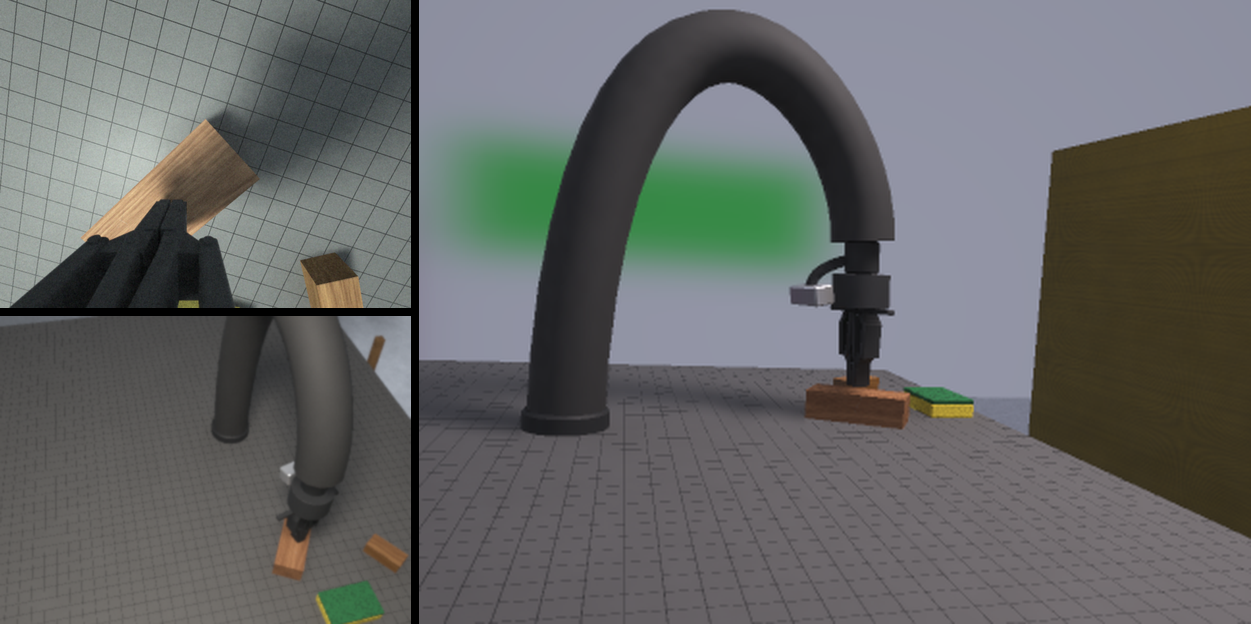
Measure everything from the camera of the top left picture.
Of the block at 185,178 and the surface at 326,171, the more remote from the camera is the surface at 326,171.
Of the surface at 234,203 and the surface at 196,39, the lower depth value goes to the surface at 196,39.
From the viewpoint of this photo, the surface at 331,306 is 14 centimeters away.
